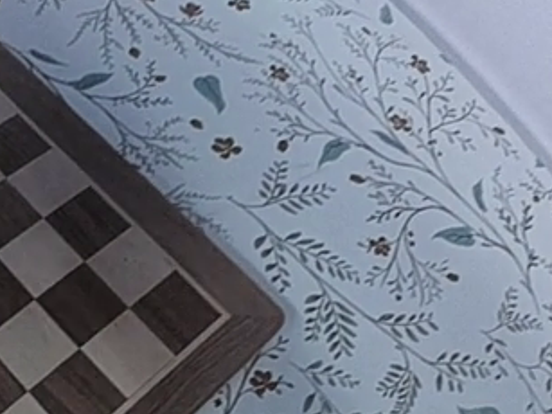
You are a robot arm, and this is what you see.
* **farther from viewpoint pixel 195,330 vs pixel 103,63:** pixel 103,63
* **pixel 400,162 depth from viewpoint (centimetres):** 40.2
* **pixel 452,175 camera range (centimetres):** 41.1
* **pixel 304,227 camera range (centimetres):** 34.9
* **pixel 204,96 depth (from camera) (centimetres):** 38.1
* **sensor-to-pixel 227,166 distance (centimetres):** 35.6
